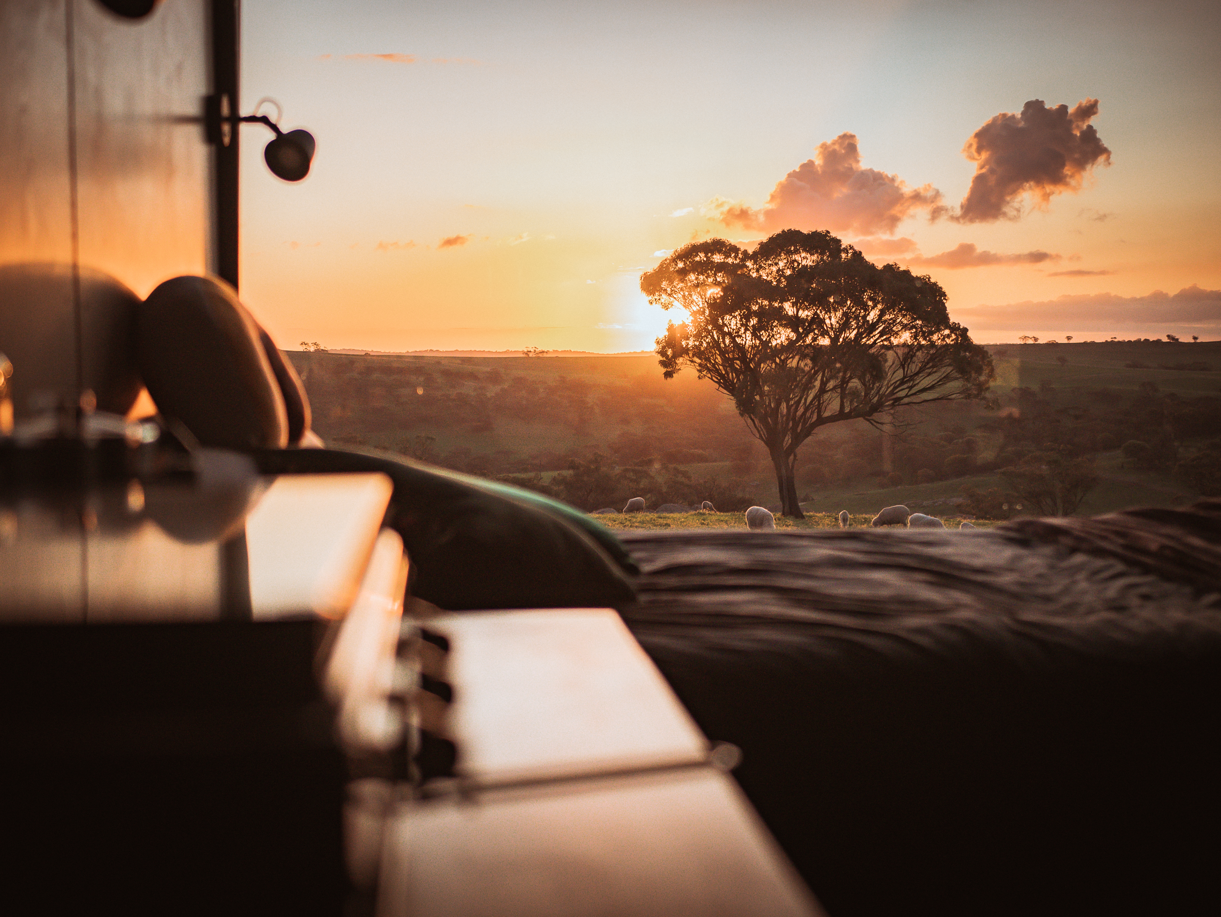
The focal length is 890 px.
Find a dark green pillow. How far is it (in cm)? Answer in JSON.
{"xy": [475, 537], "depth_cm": 127.3}
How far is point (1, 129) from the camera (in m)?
1.276
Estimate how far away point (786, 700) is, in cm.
116.4
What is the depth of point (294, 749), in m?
0.772
